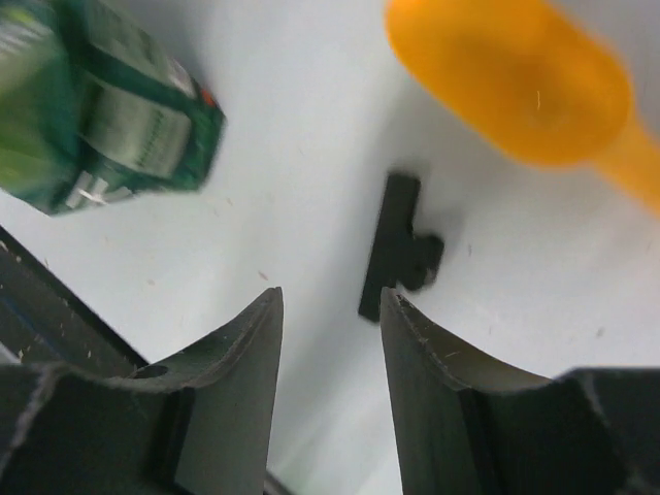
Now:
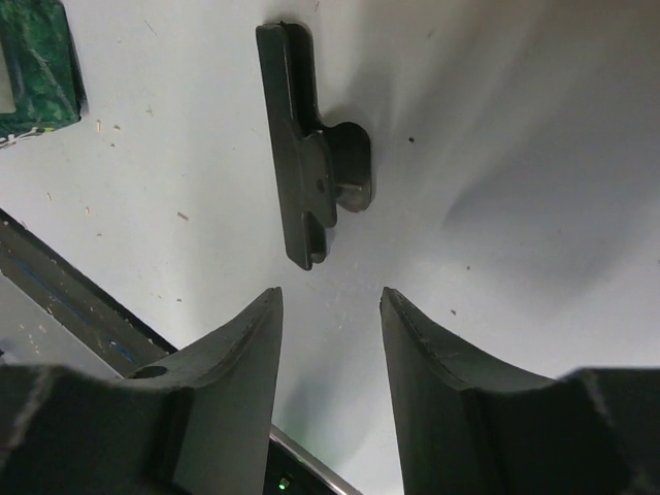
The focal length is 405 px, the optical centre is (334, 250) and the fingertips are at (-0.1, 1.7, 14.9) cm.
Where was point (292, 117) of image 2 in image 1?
[404, 224]
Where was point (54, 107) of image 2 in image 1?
[189, 179]
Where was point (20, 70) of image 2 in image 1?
[184, 150]
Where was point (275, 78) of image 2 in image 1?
[396, 203]
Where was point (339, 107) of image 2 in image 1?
[428, 227]
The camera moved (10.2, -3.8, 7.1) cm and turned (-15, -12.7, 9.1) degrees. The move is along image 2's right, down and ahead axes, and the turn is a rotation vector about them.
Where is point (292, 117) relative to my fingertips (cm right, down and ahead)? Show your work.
In image 1: (404, 224)
Lens distortion: small
With the camera's turn undone = (404, 224) rotated by (15, 12.7, -9.1) degrees = (494, 87)
Disparity in x = 494 − 292 = 202 px
Pixels from centre = 494 − 334 = 160 px
Depth = (focal length × move right − pixels from centre × move ahead) / disparity = (405 × 10.2 − 160 × 7.1) / 202 = (4131 − 1136) / 202 = 2995 / 202 = 14.8 cm
Right of the camera = (x − centre x) × depth / focal length = (292 − 334) × 14.8 / 405 = -1.5 cm
Down from the camera = (y − centre y) × depth / focal length = (117 − 250) × 14.8 / 405 = -4.9 cm
Offset = (right, down, depth) − fingertips = (-1.5, -4.9, 14.8) − (-0.1, 1.7, 14.9) = (-1.4, -6.6, -0.1) cm
Is that point where the fingertips would close? no
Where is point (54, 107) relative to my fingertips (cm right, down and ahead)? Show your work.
In image 1: (189, 179)
Lens distortion: small
With the camera's turn undone = (189, 179) rotated by (15, 12.7, -9.1) degrees = (259, 88)
Disparity in x = 259 − 54 = 205 px
Pixels from centre = 259 − 334 = -75 px
Depth = (focal length × move right − pixels from centre × move ahead) / disparity = (405 × 10.2 − (-75) × 7.1) / 205 = (4131 − (-532.5)) / 205 = 4663.5 / 205 = 22.7 cm
Right of the camera ≈ -16.0 cm
Down from the camera ≈ -8.2 cm
Offset = (right, down, depth) − fingertips = (-16.0, -8.2, 22.7) − (-0.1, 1.7, 14.9) = (-15.9, -9.9, 7.8) cm
Is that point where the fingertips would close? no
